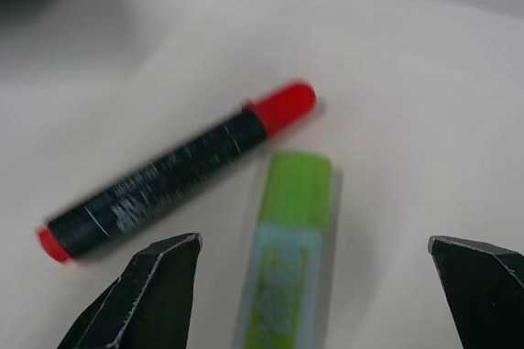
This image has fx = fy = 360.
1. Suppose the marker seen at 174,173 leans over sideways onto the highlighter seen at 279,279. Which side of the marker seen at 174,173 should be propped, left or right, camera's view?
right
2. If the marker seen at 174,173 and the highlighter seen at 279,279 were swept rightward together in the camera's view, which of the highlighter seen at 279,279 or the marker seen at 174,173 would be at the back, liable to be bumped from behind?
the marker
